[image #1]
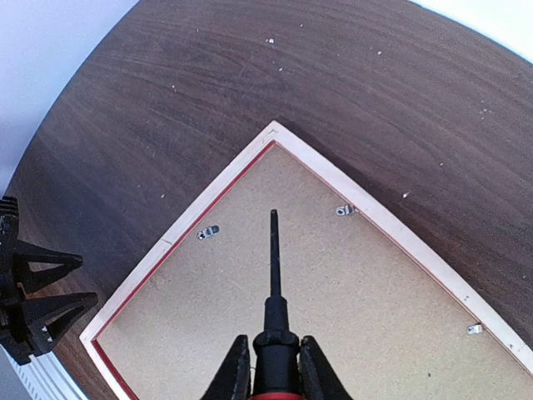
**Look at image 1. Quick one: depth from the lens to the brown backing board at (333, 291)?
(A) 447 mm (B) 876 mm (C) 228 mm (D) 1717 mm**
(C)

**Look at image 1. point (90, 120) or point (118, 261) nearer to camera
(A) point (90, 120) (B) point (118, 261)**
(B)

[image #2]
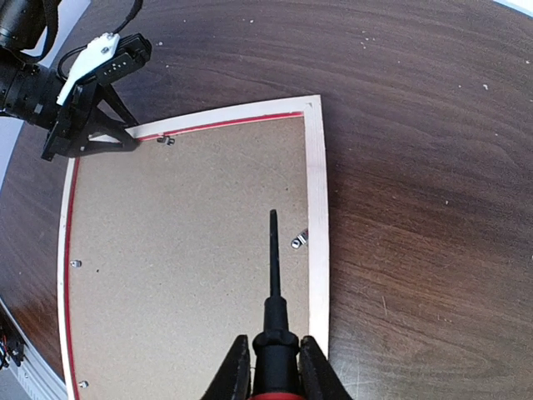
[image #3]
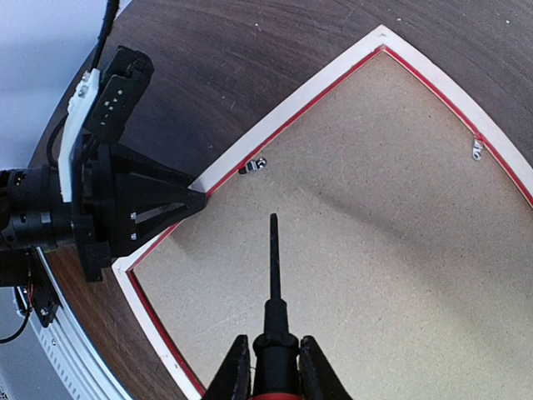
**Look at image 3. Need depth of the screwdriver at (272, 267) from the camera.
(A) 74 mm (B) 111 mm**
(B)

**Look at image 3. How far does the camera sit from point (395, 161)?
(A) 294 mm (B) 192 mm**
(B)

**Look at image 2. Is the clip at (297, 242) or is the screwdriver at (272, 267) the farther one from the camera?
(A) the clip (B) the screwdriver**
(A)

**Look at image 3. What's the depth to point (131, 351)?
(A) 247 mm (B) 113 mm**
(A)

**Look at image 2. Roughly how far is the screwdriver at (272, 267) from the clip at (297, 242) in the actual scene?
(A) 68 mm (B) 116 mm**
(B)

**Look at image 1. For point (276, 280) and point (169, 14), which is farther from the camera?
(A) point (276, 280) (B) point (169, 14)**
(B)

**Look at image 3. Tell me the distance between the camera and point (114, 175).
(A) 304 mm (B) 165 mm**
(B)

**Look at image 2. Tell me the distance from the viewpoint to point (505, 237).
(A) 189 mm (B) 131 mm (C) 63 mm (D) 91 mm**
(A)

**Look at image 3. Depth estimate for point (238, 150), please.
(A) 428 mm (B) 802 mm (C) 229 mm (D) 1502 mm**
(C)

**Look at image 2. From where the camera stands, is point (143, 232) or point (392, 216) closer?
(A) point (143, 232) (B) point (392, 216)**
(B)

